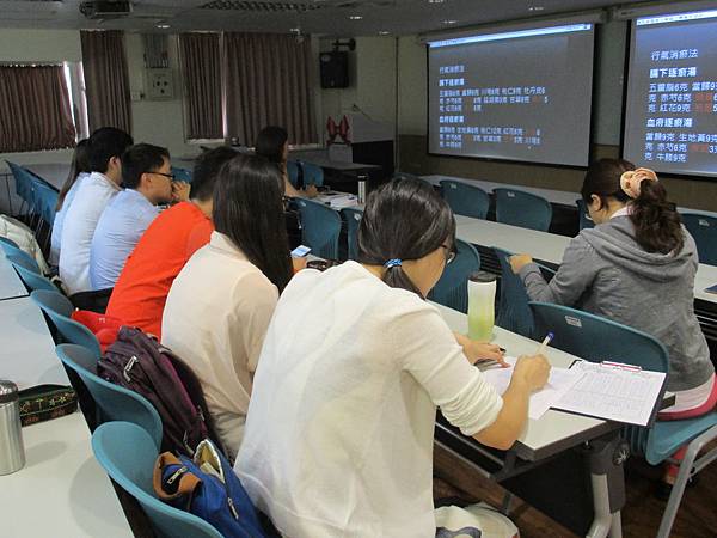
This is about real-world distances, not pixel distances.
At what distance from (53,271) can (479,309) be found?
2988 millimetres

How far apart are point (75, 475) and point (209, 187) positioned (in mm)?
1229

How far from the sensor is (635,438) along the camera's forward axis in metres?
1.91

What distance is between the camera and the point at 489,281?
196 cm

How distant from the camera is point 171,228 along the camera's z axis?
235 centimetres

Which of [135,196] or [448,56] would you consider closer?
[135,196]

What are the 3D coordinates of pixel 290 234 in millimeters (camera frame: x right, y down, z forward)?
(-448, -226, 4391)

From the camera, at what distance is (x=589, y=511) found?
71.7 inches

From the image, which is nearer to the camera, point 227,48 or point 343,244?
point 343,244

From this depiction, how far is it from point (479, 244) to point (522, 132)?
3.88 meters

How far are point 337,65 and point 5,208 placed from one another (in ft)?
14.0

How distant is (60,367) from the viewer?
2.02 metres

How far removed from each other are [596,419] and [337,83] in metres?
7.51

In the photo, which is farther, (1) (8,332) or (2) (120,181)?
(2) (120,181)

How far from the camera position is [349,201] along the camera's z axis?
4.98 metres

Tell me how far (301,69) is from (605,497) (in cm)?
764

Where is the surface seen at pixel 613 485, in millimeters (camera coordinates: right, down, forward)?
(651, 553, 1688)

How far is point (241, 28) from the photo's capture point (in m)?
7.49

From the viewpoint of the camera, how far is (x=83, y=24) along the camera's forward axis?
6.83 m

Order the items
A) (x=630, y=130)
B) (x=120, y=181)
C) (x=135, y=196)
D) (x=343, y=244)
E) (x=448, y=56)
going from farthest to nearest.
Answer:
(x=448, y=56) → (x=630, y=130) → (x=343, y=244) → (x=120, y=181) → (x=135, y=196)

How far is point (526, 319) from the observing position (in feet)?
9.11

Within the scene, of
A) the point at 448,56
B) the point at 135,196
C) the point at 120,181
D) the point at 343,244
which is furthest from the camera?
the point at 448,56

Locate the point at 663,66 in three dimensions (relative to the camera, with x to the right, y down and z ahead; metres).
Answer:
(2.63, -1.74, 5.70)
